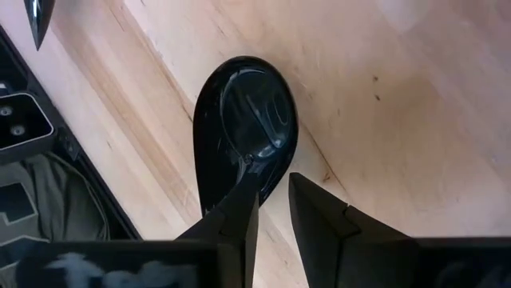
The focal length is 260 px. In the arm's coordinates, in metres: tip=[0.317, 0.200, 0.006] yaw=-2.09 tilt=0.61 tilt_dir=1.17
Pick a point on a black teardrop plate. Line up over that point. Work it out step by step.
Black teardrop plate: pixel (245, 129)
Going straight down, the gripper lands at: (284, 181)
Offset right in the picture ≈ -0.019 m
Offset up in the picture ≈ 0.020 m
Picture right, in the arm's axes = (cos(yaw), sin(yaw)) = (cos(-2.09), sin(-2.09)) = (-0.496, -0.868)
Picture up, in the arm's axes = (-sin(yaw), cos(yaw)) = (0.868, -0.496)
Move = offset right · picture right + offset up · picture up = -0.019 · (-0.496, -0.868) + 0.020 · (0.868, -0.496) = (0.027, 0.007) m
New position = tip + move = (0.317, 0.200) + (0.027, 0.007) = (0.344, 0.207) m
Length of the move = √(0.027² + 0.007²) = 0.028 m
Lined up to begin with (within 0.02 m)? 0.028 ≥ 0.02, so no
